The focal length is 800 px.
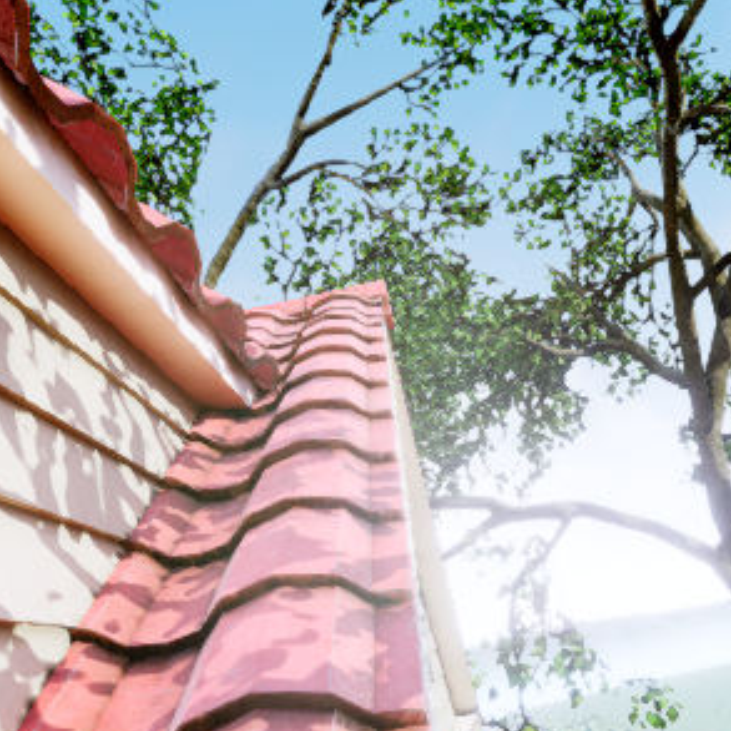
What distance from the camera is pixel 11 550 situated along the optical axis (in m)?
1.62

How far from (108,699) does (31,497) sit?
455 mm

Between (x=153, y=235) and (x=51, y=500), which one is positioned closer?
(x=51, y=500)

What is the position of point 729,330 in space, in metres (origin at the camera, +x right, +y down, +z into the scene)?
(6.28, -0.53, 13.42)

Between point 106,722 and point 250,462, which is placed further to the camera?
point 250,462

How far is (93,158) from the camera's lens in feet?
7.59

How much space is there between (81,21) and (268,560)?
1540 cm

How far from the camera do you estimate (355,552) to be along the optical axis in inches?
74.0

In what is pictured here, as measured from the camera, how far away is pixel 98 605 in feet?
6.08

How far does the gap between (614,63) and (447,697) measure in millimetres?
9296

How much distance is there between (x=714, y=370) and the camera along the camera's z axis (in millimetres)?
13432

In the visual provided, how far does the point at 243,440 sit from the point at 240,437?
42 mm

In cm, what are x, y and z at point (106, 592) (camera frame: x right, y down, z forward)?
(-61, 56, 192)

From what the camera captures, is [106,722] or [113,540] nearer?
[106,722]

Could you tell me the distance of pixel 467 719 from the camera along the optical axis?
8.31 metres

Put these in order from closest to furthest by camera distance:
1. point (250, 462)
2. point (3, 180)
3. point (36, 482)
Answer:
point (36, 482), point (3, 180), point (250, 462)

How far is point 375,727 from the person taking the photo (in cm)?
132

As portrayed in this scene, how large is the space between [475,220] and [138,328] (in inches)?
746

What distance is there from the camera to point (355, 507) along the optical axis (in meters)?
2.12

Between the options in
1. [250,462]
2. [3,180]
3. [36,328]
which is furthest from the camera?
[250,462]

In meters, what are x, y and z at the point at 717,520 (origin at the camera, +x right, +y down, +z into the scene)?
(6.14, 2.71, 13.06)

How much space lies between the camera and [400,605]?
1.70 m

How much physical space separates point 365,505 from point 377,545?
0.20m
